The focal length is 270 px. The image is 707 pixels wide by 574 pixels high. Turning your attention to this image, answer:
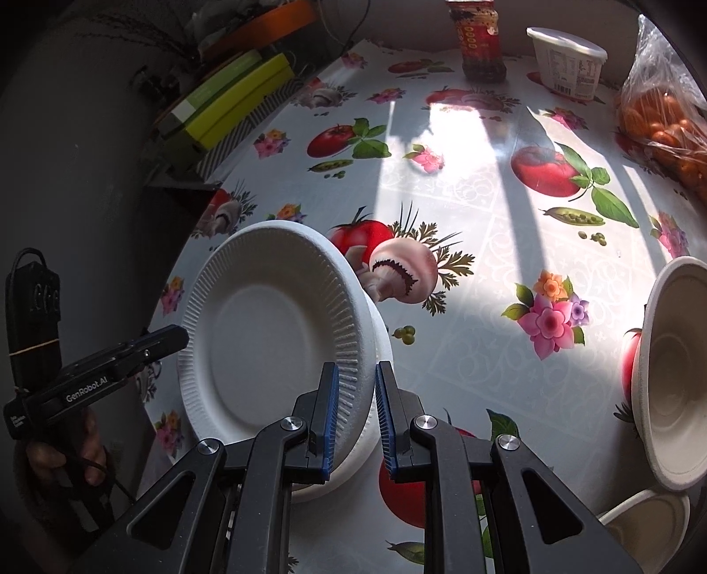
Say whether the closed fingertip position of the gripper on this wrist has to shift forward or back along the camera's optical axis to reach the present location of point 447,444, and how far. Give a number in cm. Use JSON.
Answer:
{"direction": "back", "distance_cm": 6.2}

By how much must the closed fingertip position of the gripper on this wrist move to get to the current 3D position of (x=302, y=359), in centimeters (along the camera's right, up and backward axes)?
(-2.9, 0.3, -2.0)

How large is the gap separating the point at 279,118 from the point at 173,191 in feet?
2.675

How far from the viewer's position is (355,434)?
4.67 inches

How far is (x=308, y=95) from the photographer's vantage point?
1.141 feet

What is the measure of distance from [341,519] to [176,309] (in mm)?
294

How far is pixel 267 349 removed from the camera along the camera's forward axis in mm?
163

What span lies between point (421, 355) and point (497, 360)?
0.156 ft

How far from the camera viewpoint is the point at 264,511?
44mm

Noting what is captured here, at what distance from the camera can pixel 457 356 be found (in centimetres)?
15.3

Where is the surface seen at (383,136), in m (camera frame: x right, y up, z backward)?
(0.035, 0.184, -0.264)

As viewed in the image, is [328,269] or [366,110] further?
[366,110]

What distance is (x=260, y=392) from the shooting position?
0.512ft

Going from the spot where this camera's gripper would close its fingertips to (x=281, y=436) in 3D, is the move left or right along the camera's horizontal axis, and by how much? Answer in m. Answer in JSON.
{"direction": "left", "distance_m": 0.022}

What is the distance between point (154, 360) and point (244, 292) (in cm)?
8.8

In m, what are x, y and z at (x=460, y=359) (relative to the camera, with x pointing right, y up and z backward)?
(0.064, -0.035, -0.151)

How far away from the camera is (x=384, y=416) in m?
0.087

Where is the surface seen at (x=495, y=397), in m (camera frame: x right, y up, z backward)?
(0.082, -0.056, -0.134)

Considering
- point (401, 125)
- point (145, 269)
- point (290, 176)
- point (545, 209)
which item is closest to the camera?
point (545, 209)

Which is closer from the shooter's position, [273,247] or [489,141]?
[273,247]

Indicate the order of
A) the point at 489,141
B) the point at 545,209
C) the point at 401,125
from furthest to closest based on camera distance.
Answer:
the point at 401,125
the point at 489,141
the point at 545,209

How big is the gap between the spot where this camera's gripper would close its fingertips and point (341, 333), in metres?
0.022

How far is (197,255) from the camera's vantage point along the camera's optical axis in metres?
0.310

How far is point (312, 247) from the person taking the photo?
0.148 meters

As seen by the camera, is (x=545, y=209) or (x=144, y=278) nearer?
(x=545, y=209)

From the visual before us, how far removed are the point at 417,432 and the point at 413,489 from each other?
0.297ft

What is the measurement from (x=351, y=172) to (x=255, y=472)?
26.4 centimetres
